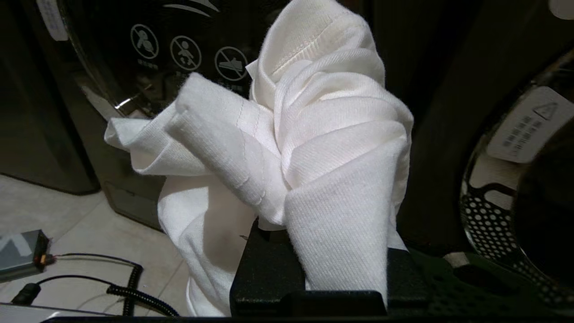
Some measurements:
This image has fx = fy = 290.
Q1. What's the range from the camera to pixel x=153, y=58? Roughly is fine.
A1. 47 cm or so.

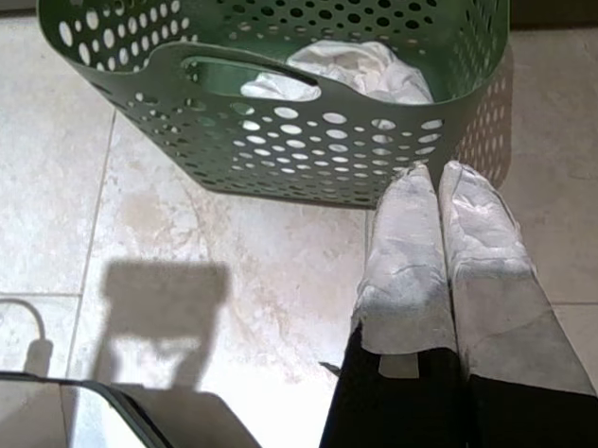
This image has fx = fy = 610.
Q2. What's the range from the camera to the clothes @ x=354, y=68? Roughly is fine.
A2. 76 cm or so.

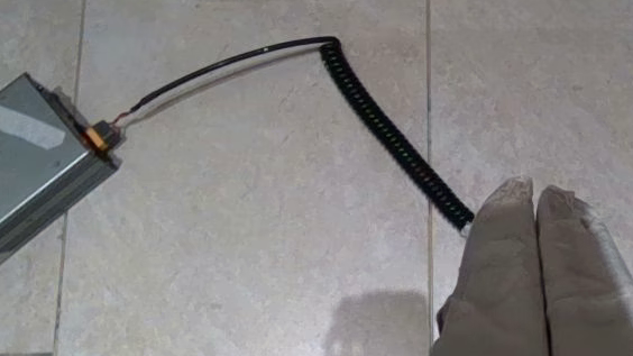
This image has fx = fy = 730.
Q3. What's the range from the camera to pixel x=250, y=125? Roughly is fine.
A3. 72 cm or so.

